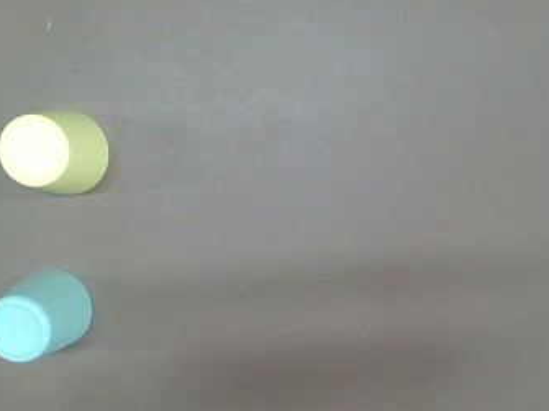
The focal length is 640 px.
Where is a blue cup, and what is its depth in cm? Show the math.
Position in the image: (43, 315)
Endpoints: (20, 282), (54, 351)
Span in pixels = √((54 - 20)² + (351 - 282)²) = 77 px
Real span ≈ 6.7 cm
Depth = focal length · real span / span in pixels = 640 · 6.7 / 77 = 55.7 cm
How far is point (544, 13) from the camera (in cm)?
55.5
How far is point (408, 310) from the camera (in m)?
0.59
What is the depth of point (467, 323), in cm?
59.5
